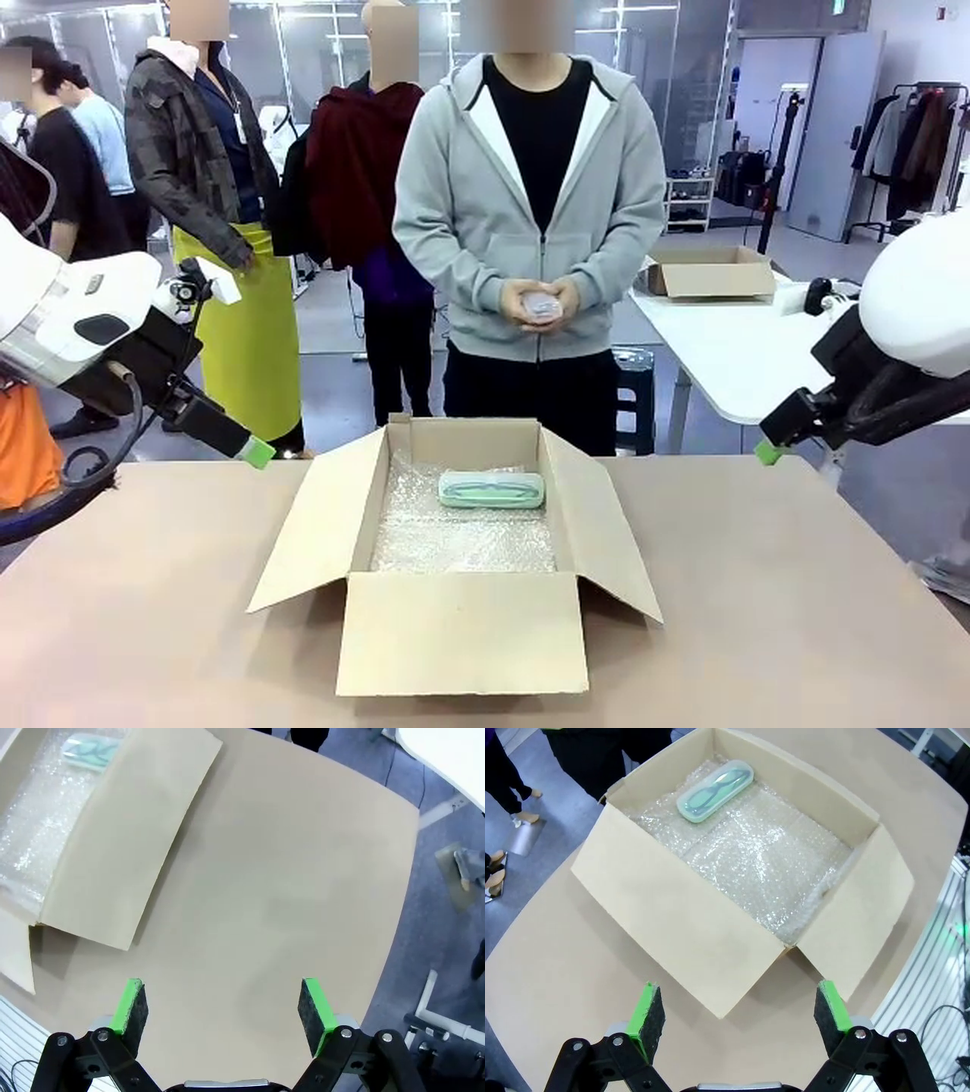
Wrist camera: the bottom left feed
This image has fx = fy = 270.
Question: Please tell me the depth of the table located at column 288, row 880 as seen from the camera.
Answer: 37.9 cm

Question: Camera-to-spot at column 178, row 948 range?
Answer: 36.8 cm

Question: distance camera the spot at column 58, row 834
Answer: 35.9 cm

Question: Tell me if the spot at column 99, row 864 is farther away than the spot at column 186, row 902. Yes or no?
Answer: no

Question: Is the separation between the spot at column 122, row 947 and the camera under 20 cm? Yes or no?
Answer: no

Question: How far does the spot at column 273, row 808 lie from the point of view of this shot?
Answer: 38.4 cm

Question: Is the spot at column 205, row 989 more distant from the camera than 57 cm? Yes or no?
Answer: no

